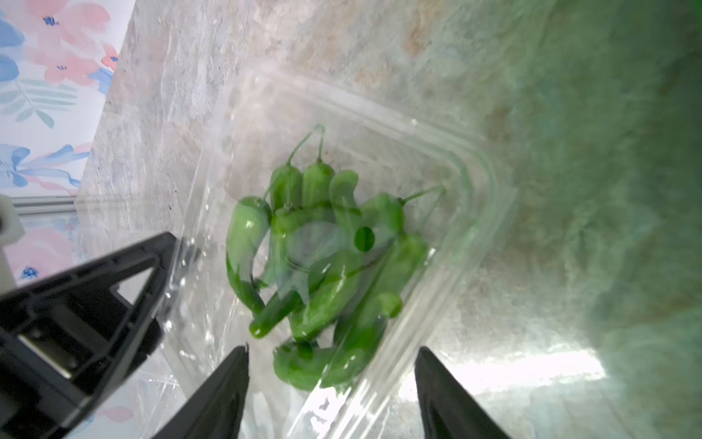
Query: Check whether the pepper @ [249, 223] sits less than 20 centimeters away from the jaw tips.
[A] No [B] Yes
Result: B
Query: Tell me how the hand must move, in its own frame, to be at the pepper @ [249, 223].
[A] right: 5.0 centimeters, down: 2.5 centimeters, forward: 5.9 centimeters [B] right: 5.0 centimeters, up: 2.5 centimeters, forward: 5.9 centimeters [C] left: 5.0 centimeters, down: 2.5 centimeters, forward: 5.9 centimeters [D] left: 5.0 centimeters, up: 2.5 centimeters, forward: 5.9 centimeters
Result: D
